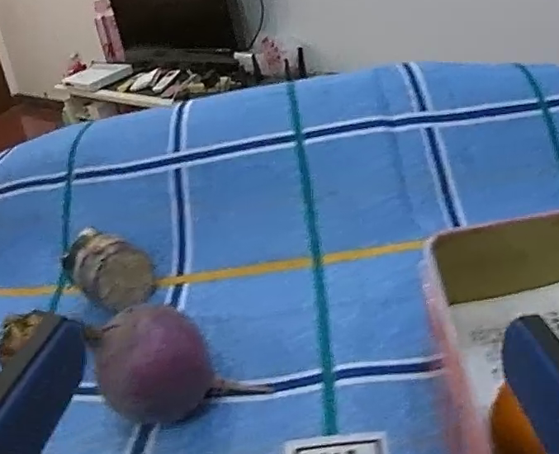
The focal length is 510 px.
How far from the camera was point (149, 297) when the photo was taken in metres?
0.275

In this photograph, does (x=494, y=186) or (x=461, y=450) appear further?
(x=494, y=186)

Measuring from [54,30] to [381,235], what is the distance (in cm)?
324.2

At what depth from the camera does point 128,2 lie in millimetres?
1930

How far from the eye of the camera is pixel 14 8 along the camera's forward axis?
3.185 metres

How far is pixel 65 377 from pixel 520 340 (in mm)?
98

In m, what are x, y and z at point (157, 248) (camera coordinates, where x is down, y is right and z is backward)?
(0.014, -0.073, -0.298)

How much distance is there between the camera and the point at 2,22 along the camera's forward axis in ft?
11.397

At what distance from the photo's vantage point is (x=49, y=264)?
0.996ft

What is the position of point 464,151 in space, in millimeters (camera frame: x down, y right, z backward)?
(-43, 110, -284)

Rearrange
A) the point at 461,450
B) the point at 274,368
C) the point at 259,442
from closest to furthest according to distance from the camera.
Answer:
the point at 461,450
the point at 259,442
the point at 274,368

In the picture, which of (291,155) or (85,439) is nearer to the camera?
(85,439)

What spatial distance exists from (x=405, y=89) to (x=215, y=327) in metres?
0.186

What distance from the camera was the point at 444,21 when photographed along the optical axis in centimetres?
126.2

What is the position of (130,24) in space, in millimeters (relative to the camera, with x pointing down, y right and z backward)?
(-865, -652, -1997)

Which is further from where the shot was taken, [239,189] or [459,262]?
[239,189]

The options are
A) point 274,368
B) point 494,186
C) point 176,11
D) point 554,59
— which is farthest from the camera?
point 176,11

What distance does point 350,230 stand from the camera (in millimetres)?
278

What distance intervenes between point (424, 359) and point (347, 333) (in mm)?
38

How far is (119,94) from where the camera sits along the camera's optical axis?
1.896m

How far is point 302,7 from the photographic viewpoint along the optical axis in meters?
1.552

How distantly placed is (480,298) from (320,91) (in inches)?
6.74

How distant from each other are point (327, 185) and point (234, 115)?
0.262ft
